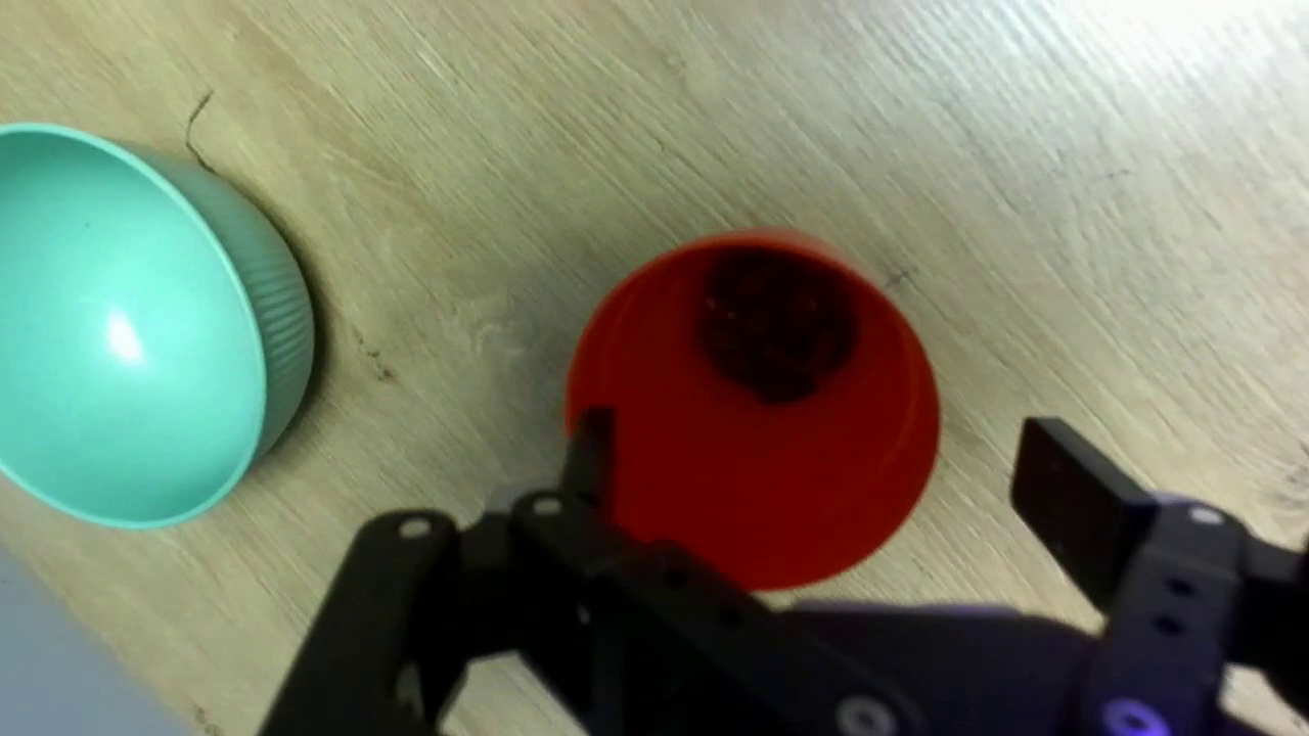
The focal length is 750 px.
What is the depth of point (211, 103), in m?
0.307
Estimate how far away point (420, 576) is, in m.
0.098
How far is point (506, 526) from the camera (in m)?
0.119
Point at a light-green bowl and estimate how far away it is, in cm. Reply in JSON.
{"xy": [156, 318], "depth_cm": 33.1}
